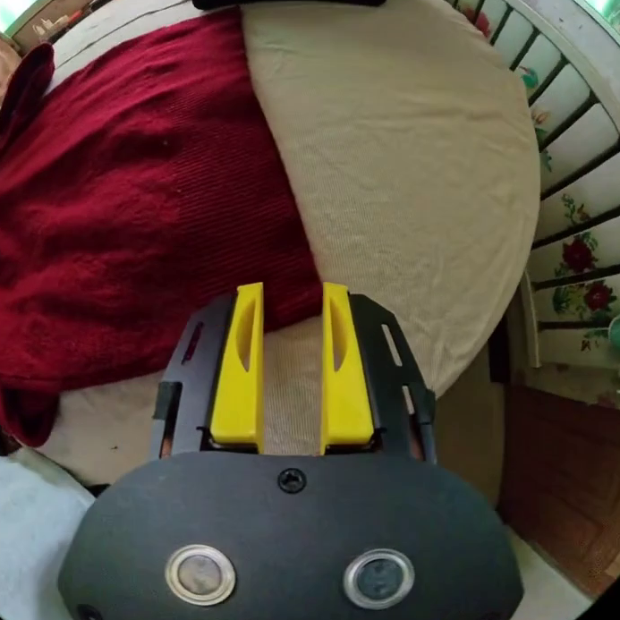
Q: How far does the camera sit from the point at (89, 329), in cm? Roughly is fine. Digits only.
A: 18
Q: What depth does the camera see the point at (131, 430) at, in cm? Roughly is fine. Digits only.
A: 19
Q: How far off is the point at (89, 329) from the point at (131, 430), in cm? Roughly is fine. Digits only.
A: 11
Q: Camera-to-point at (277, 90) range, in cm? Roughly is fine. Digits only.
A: 21
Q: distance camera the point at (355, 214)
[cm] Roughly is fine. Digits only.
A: 20
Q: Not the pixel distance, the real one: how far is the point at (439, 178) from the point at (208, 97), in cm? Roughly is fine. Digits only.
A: 26
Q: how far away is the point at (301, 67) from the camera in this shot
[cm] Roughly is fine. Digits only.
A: 21
